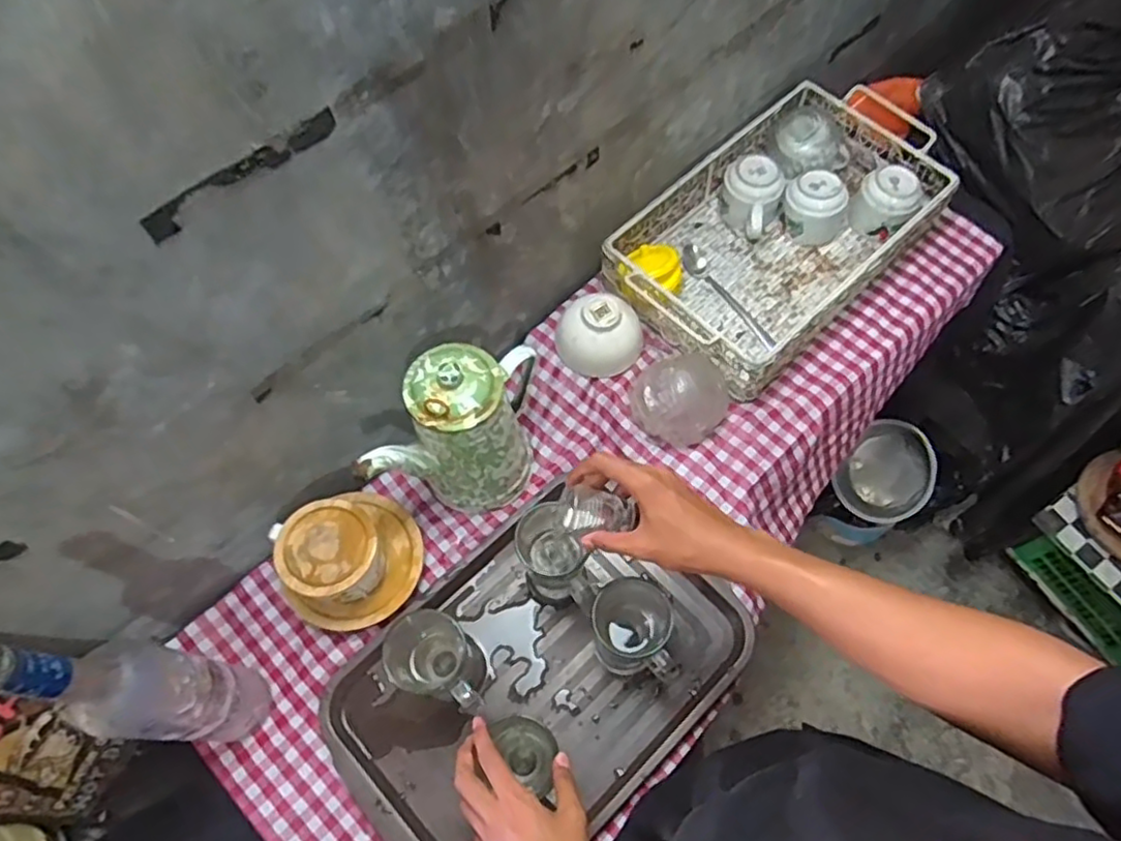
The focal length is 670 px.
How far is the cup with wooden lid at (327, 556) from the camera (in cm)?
71.4
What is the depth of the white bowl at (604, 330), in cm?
83.3
